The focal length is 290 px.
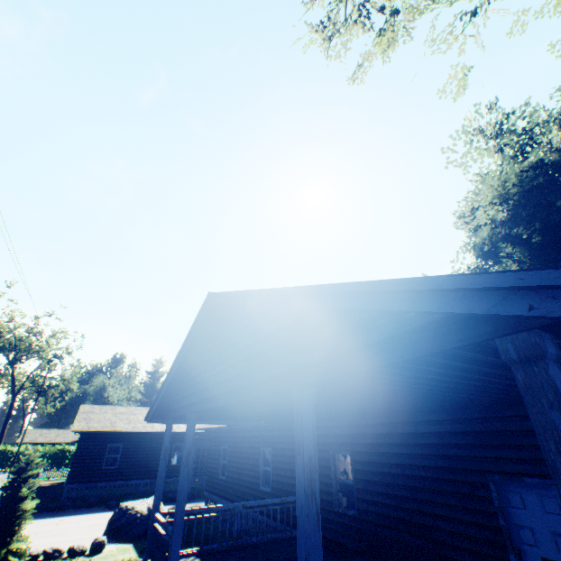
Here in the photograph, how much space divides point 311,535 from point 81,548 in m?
13.8

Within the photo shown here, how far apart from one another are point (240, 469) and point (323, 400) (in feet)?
40.9

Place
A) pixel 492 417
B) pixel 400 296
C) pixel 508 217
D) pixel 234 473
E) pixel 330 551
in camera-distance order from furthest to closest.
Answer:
pixel 508 217 > pixel 234 473 > pixel 330 551 > pixel 492 417 > pixel 400 296

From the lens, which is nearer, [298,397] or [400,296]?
[400,296]

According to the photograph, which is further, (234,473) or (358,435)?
(234,473)

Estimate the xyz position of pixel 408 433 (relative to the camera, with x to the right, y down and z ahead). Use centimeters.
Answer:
(332, 400, 748)

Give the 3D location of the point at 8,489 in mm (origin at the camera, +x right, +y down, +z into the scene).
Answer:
(-8417, 6495, 8946)

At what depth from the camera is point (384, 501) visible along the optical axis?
757 cm

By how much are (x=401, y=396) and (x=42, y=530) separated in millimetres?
19497

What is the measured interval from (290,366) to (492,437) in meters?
5.09

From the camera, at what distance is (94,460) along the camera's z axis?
861 inches

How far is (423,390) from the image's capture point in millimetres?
3980

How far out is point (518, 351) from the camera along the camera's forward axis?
5.89 feet

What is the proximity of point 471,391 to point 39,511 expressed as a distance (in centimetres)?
2521

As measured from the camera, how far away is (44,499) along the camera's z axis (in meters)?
21.5

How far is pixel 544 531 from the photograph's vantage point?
5.02 m

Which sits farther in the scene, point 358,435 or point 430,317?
point 358,435

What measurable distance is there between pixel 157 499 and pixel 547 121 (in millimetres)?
30628

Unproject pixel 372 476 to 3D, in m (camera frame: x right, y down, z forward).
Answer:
(2.59, 5.51, 8.04)

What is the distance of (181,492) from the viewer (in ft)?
21.7

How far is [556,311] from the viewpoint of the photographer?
130cm

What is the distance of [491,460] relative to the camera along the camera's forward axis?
5836 millimetres

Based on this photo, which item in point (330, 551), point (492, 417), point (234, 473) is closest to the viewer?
point (492, 417)
